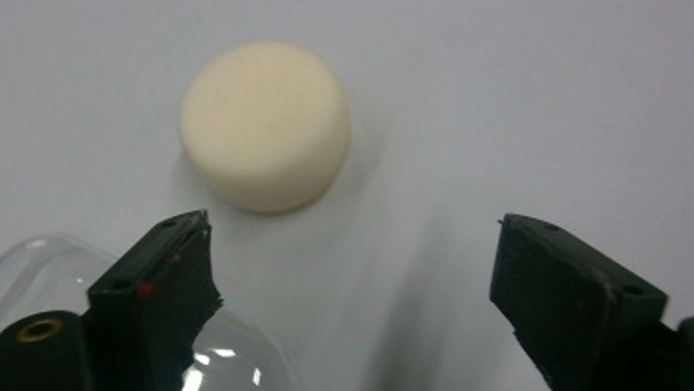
The width of the cream foam puck is 6 cm.
